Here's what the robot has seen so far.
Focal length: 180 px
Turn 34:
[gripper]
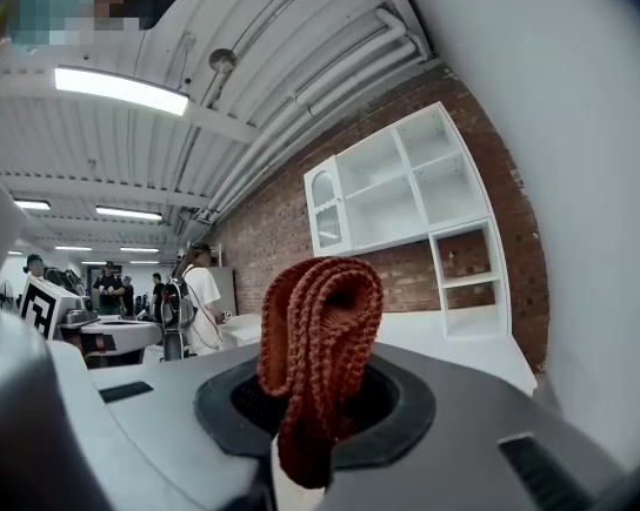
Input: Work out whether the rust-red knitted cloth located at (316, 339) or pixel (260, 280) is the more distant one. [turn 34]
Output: pixel (260, 280)
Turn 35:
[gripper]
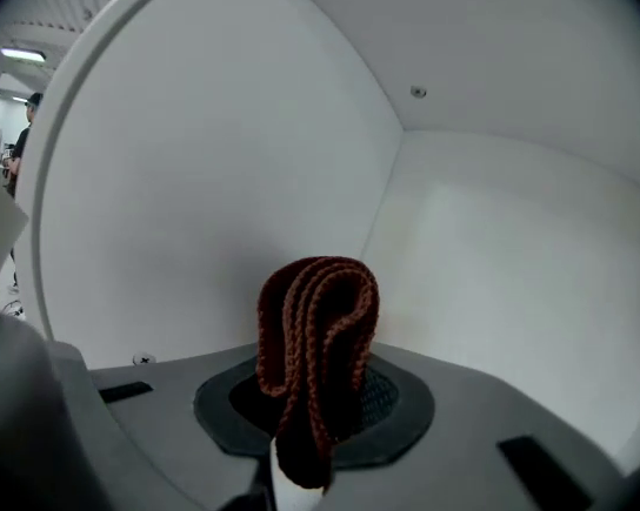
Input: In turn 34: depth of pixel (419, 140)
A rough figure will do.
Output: 0.9 metres
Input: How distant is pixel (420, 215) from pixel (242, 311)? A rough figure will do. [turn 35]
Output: 0.2 metres
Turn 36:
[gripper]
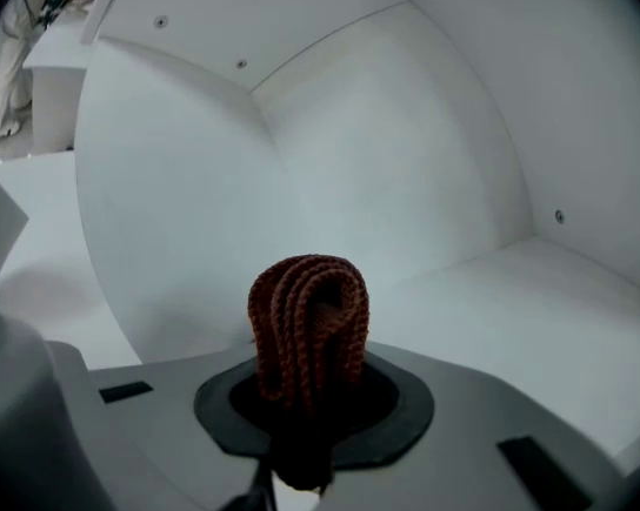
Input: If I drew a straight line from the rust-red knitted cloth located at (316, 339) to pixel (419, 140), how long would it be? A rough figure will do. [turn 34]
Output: 1.3 metres
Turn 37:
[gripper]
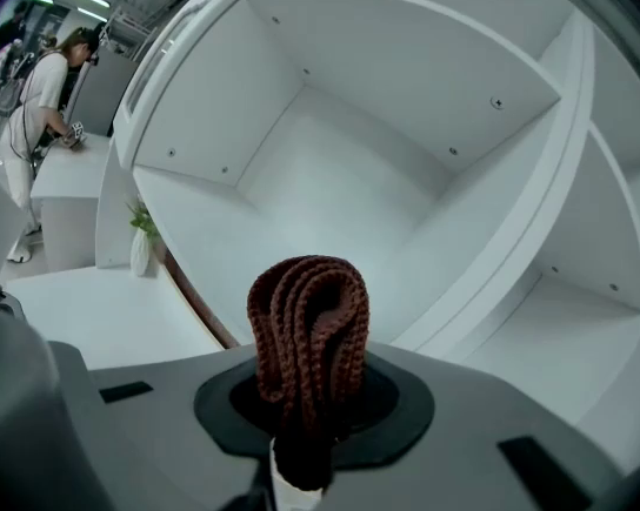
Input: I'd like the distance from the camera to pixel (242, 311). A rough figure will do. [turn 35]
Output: 0.1 metres
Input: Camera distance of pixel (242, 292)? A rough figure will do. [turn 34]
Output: 2.7 metres
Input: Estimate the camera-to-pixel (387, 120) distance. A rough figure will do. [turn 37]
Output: 0.3 metres
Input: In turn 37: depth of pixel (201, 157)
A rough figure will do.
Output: 0.3 metres
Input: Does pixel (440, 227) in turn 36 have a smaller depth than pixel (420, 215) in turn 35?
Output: nope
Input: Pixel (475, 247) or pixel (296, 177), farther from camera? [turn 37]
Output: pixel (296, 177)
